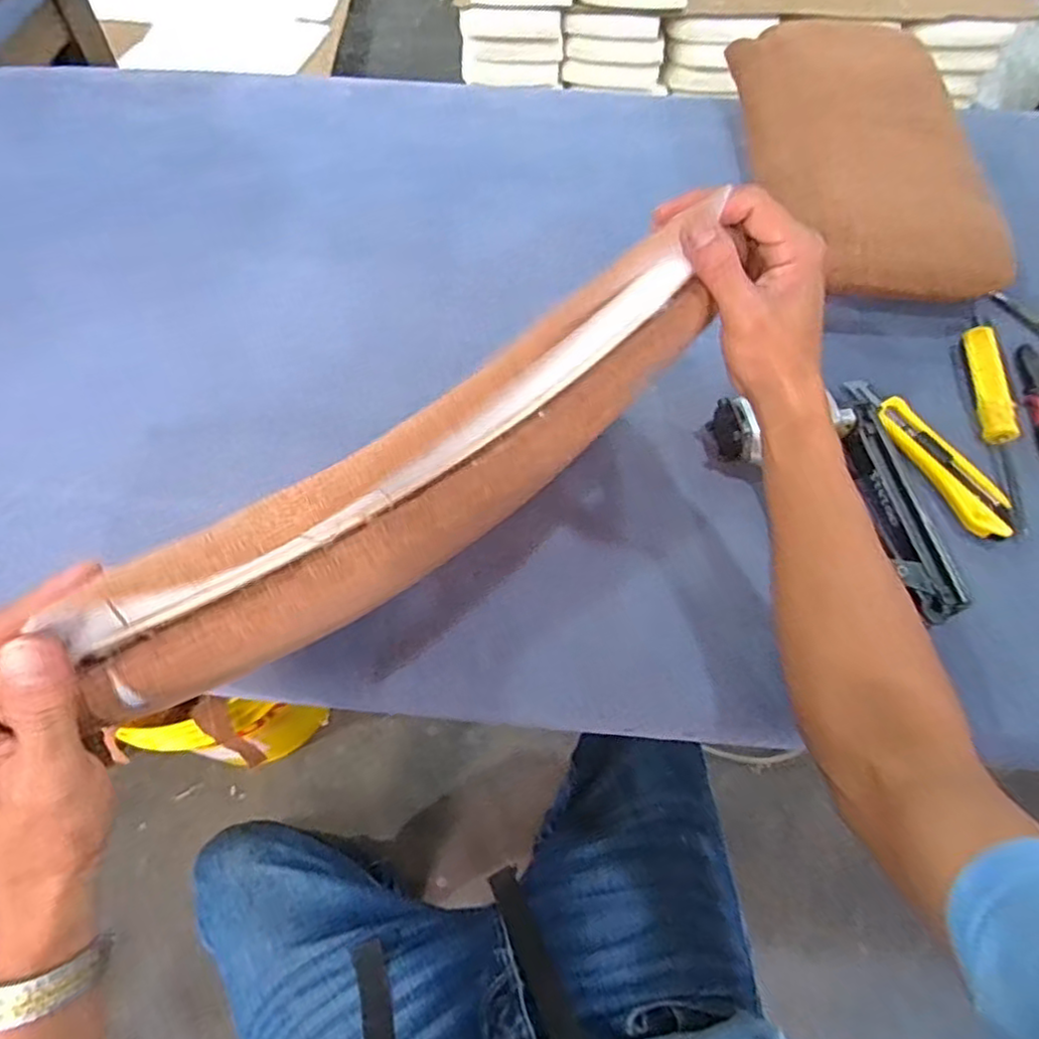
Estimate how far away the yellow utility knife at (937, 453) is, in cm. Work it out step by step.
Edge pixels: (863, 382), (1008, 538)
True size parallel to the image plane: about 16.7 cm
Apparent size = sqrt((1008 - 863)^2 + (538 - 382)^2) = 213 px
Focal length: about 670 px
Distance = focal length * true size / apparent size = 670 * 16.7 / 213 = 52.5 cm
